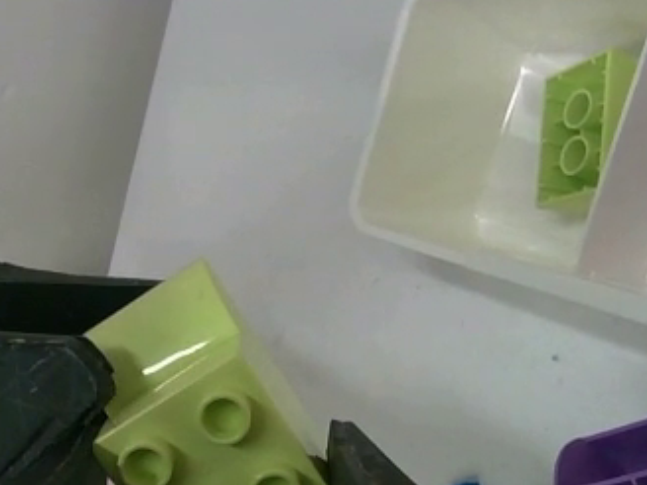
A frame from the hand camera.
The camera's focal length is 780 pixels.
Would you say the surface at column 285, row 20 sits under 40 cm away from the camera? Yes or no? No
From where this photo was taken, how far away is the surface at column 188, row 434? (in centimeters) Roughly 13.0 cm
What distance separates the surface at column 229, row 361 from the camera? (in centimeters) Roughly 13.0 cm
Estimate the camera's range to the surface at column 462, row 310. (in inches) Roughly 13.3 in
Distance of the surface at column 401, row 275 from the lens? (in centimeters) Roughly 37.3 cm
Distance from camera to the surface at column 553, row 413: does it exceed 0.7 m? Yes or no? No
